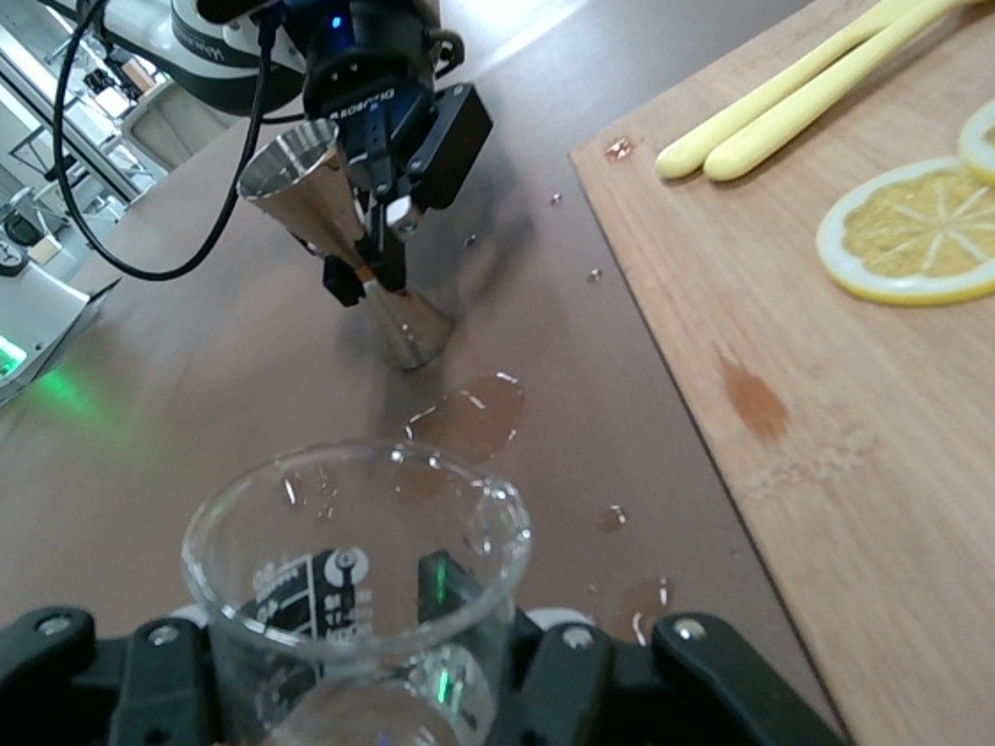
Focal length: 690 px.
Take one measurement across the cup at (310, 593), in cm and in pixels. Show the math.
True size ≈ 5.4 cm
Edge pixels: (193, 593), (511, 593)
Size in pixels = 511 - 193 = 318 px
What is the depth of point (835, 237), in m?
0.21
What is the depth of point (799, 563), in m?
0.15
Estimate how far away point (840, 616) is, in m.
0.14
